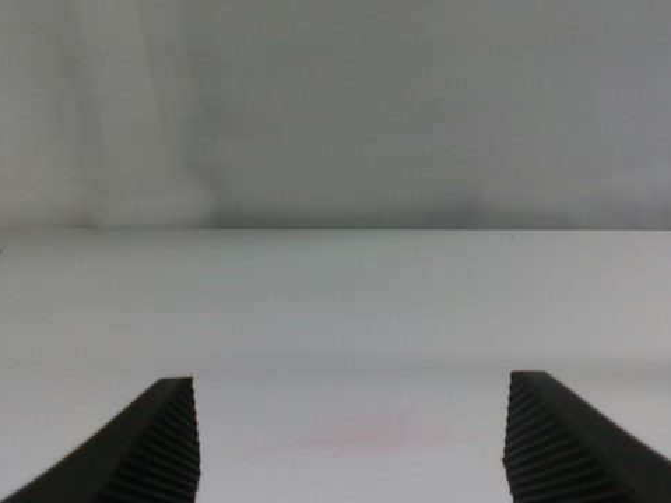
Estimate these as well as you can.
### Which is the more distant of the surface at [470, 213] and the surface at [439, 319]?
surface at [470, 213]

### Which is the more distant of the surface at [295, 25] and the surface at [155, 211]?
surface at [155, 211]

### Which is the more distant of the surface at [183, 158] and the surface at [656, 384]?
surface at [183, 158]

